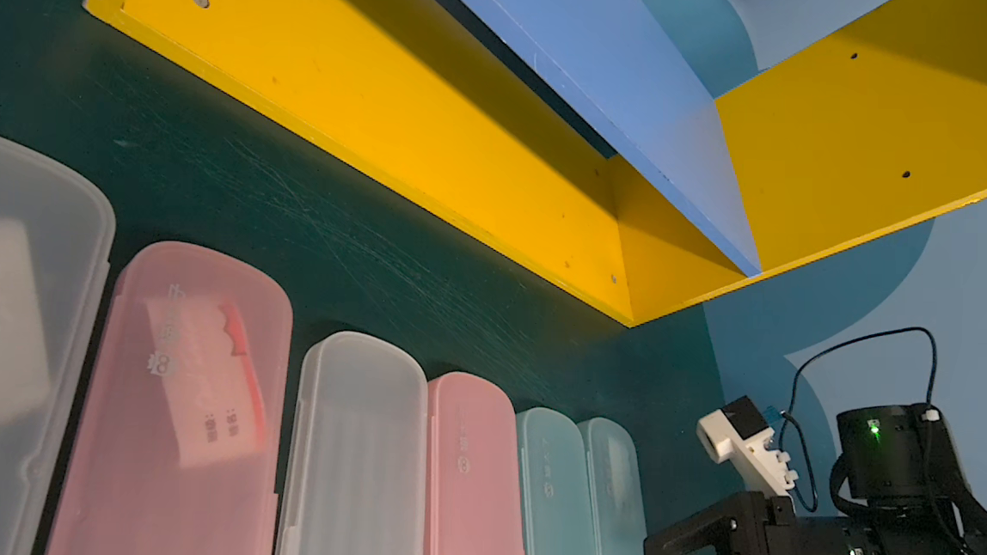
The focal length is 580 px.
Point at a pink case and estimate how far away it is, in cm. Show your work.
Pixel: (162, 524)
Opposite edges: (66, 479), (276, 510)
Size in pixels = √((276 − 66)² + (510 − 479)²) = 212 px
Real size ≈ 7.9 cm
Distance = focal length × real size / size in pixels = 580 × 7.9 / 212 = 21.6 cm
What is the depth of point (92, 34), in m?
0.270
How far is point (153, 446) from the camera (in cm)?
22.2
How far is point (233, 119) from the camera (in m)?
0.314
